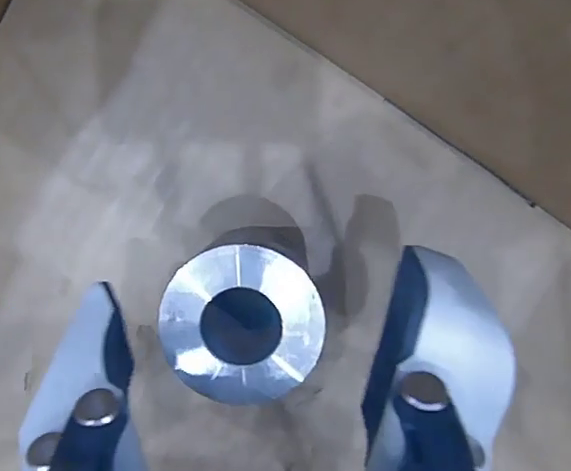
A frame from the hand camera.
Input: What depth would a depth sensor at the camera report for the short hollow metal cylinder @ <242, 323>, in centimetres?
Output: The distance between the lens and the short hollow metal cylinder @ <242, 323> is 11.7 cm.
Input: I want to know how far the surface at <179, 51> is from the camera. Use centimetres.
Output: Judging by eye, the surface at <179, 51> is 15.3 cm from the camera.
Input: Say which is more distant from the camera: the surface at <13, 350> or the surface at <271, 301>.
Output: Comparing the surface at <13, 350> with the surface at <271, 301>, the object at greater depth is the surface at <13, 350>.
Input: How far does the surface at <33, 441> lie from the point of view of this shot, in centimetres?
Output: The camera is separated from the surface at <33, 441> by 8.3 cm.
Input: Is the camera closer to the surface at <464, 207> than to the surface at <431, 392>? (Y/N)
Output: N
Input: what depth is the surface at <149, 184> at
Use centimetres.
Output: In this image, the depth of the surface at <149, 184> is roughly 15.7 cm.
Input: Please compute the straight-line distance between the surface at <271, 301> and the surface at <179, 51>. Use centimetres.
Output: A string stretched from the surface at <271, 301> to the surface at <179, 51> would measure 8.9 cm.
